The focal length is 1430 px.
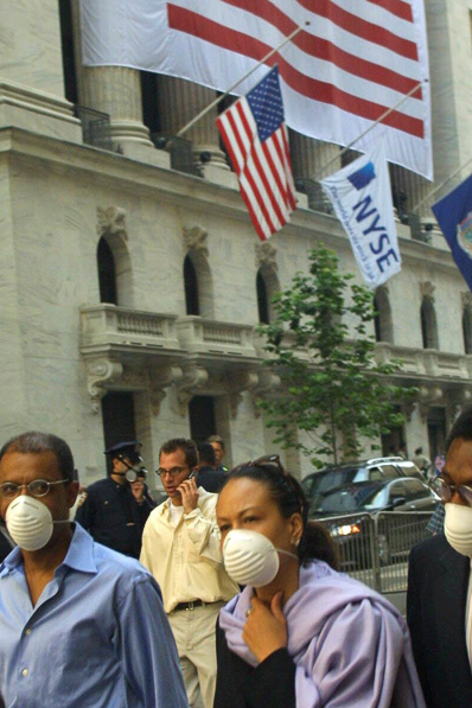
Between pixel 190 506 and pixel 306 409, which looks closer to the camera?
pixel 190 506

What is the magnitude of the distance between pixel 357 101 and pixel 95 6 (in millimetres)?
10301

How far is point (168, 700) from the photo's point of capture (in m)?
3.88

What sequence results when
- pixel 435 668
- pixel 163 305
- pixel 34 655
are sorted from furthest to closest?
pixel 163 305 → pixel 34 655 → pixel 435 668

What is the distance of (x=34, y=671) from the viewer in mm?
3807

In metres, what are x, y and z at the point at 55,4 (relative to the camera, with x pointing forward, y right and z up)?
(29.40, -3.68, 7.12)

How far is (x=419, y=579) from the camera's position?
11.0 feet

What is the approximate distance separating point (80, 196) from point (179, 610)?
73.2 feet

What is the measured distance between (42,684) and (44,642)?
112 millimetres

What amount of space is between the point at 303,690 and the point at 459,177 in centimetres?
4867

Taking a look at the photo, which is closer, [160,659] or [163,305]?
[160,659]

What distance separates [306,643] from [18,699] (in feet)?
3.37

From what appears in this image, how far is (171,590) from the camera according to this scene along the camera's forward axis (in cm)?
775

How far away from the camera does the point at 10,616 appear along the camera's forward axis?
391 centimetres

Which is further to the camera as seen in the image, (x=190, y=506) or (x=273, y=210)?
(x=273, y=210)

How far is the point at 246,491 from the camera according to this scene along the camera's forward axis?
333 cm

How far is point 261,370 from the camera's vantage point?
114 ft

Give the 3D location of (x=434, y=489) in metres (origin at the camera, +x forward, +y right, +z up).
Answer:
(22.55, 3.14, -2.14)

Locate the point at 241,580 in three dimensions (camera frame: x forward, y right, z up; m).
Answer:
(3.17, 0.01, -0.50)

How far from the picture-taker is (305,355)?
35682mm

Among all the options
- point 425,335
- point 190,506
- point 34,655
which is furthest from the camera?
point 425,335

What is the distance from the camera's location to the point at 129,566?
156 inches

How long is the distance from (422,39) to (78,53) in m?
14.0
